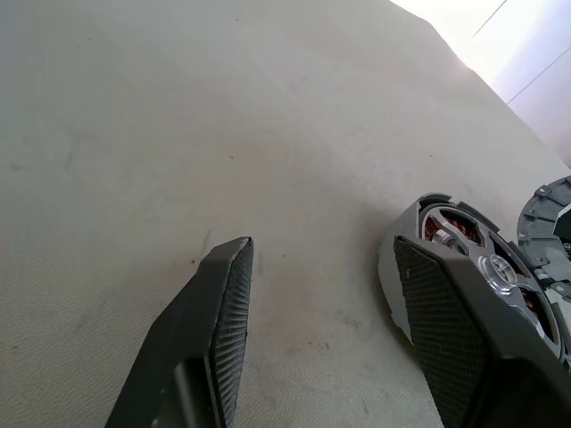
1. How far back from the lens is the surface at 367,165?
Approx. 220 millimetres
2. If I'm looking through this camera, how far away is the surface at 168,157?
Approx. 147 millimetres
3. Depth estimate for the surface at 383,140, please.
Approx. 252 millimetres
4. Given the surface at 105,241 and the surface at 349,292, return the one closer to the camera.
The surface at 105,241
